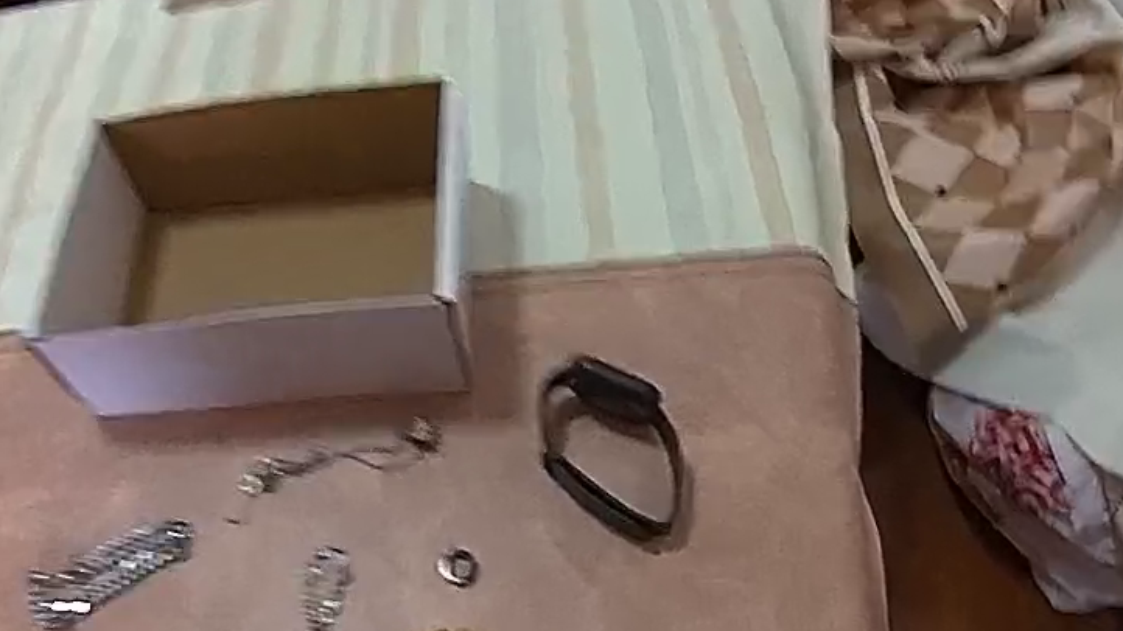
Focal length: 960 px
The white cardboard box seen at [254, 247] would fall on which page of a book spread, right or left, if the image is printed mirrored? right
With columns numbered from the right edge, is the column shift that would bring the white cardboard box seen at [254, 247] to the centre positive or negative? negative
